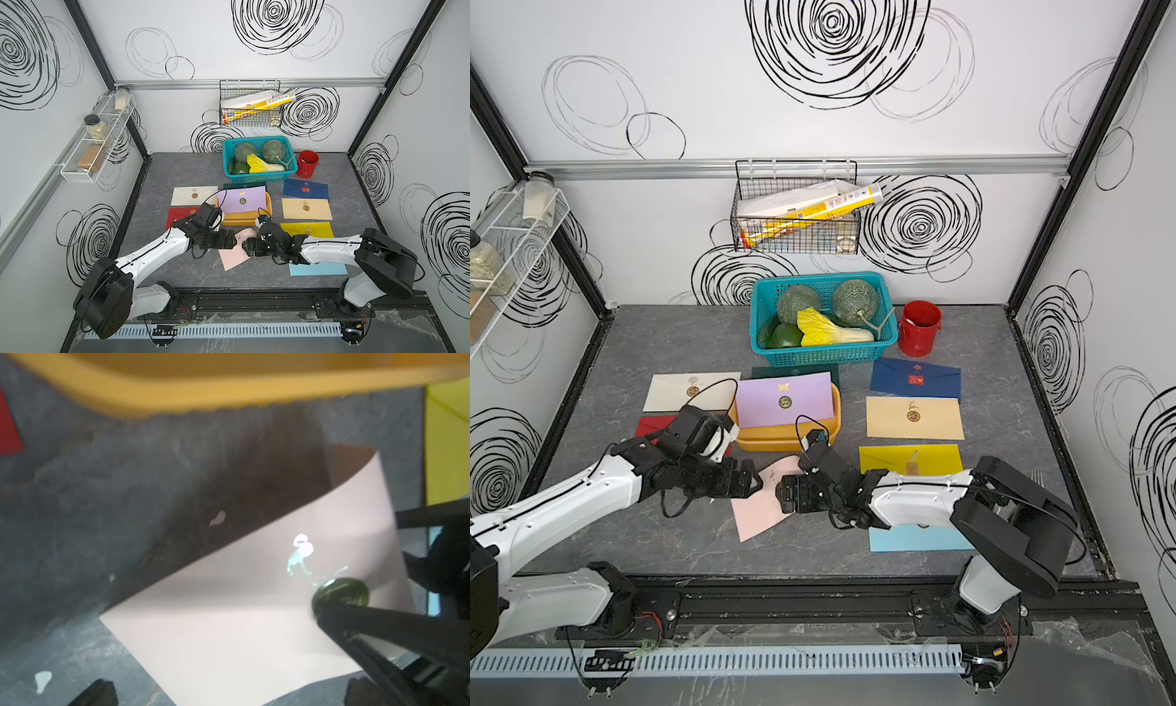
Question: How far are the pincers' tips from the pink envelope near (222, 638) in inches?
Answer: 1.7 inches.

